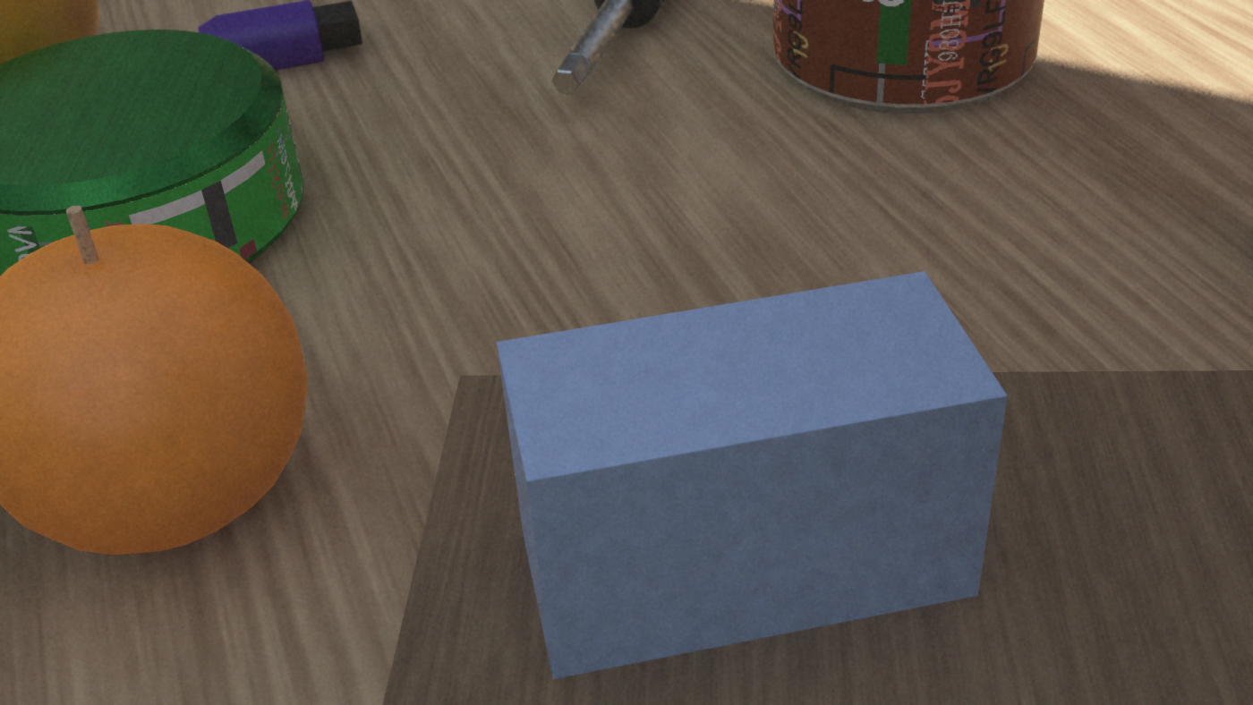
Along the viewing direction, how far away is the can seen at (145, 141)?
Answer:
31.5 centimetres.
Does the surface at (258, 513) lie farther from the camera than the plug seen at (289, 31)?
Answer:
No.
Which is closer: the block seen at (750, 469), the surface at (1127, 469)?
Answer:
The block seen at (750, 469).
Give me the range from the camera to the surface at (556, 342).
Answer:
23.1 centimetres.
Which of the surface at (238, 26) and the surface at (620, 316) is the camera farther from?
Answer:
The surface at (238, 26).
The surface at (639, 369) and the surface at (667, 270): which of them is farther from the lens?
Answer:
The surface at (667, 270).
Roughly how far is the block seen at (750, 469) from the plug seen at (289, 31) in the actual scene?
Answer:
25.5 centimetres.
